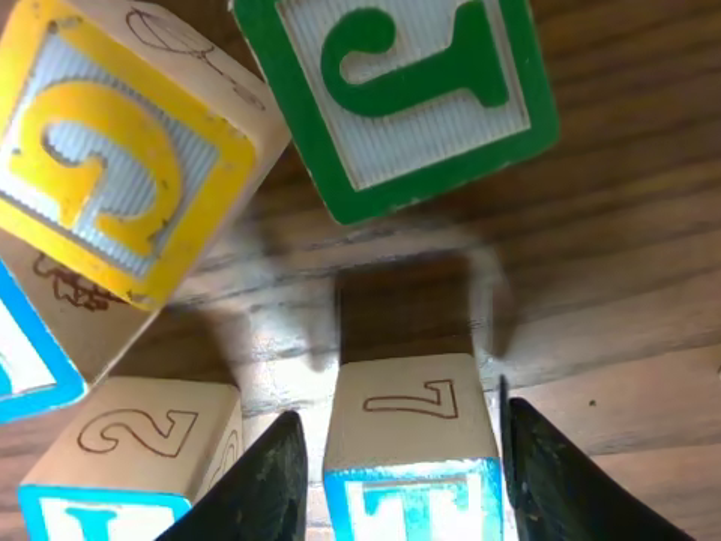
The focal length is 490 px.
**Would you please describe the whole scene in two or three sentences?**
Wooden toy blocks with coloured faces and printed outlines lie on a brown, shiny wood-grain surface. A green-faced block is at the top, a yellow-faced one is at the upper left, and blue-edged ones are along the left and bottom. Two dark gripper fingers are on either side of the block at the bottom centre.

**Looking at this photo, what's the depth of pixel (667, 193), in inches?**
The camera sees pixel (667, 193) at a depth of 3.4 in.

**Camera-to-green-letter block located at (397, 90) range, in inches?**
The z-distance from the camera to the green-letter block located at (397, 90) is 2.1 in.

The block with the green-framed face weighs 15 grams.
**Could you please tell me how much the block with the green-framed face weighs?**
The block with the green-framed face weighs 15 grams.

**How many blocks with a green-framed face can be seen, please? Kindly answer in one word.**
One

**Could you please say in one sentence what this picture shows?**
A close-up view shows several painted wooden letter and number blocks on a wood-grain surface, with a dark gripper around one of them.

